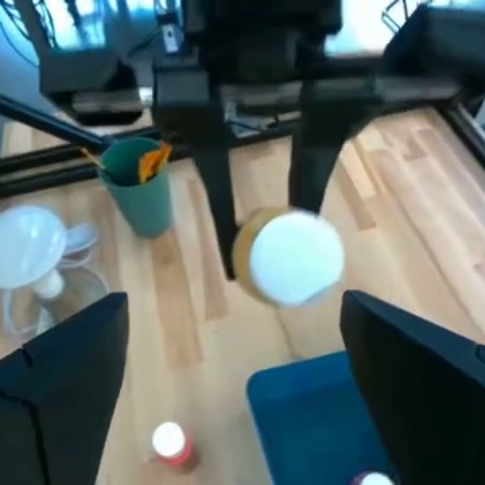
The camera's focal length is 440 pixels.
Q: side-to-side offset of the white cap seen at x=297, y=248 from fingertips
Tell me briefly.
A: Looks like 15 mm to the right.
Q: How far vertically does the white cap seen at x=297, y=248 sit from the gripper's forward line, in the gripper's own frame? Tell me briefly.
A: You need 10 mm up.
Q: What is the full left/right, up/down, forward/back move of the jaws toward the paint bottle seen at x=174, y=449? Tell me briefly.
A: I'd say 36 mm to the left, 239 mm down and 187 mm forward.
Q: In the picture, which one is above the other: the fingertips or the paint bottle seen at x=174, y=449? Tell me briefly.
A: The fingertips appear above the paint bottle seen at x=174, y=449 in the picture.
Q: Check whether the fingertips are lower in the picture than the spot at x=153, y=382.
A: No.
